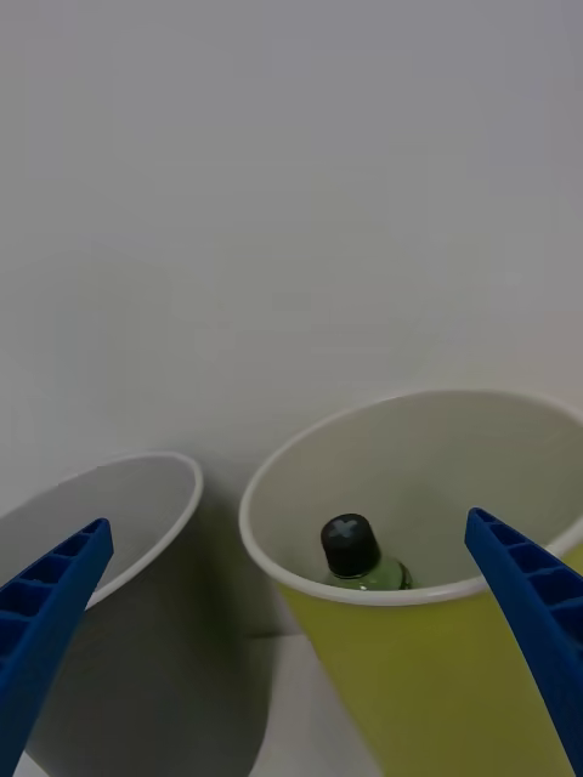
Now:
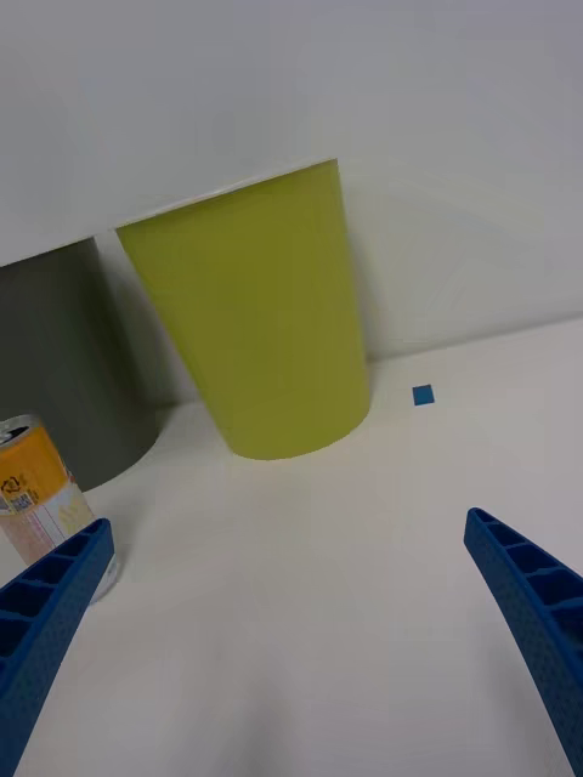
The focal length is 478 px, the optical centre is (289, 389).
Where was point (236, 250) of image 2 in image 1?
[489, 645]
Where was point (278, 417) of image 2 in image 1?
out of view
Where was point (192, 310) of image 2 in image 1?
[391, 691]
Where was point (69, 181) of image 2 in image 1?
[164, 388]
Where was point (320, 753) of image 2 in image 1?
out of view
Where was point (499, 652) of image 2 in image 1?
out of view
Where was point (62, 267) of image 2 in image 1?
[173, 568]
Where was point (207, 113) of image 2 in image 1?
[357, 316]
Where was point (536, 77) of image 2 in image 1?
out of view
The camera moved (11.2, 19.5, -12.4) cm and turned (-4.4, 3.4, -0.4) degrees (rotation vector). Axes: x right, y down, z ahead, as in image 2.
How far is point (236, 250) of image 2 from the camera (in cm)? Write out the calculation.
In image 1: (489, 645)
Lens distortion: small
Without the rotation = (489, 645) rotated by (4.4, -3.4, 0.4) degrees = (448, 596)
Shift in y = 596 - 250 = 346 px
Pixels from centre = 596 - 389 = 207 px
Depth = (focal length · move down - pixels from centre · move ahead) / shift = (478 · 19.5 - 207 · (-12.4)) / 346 = (9321 - (-2566.8)) / 346 = 11887.8 / 346 = 34.4 cm
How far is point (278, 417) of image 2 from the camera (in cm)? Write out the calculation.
In image 1: out of view, so can't triangulate
Estimated depth ≈ 41.5 cm
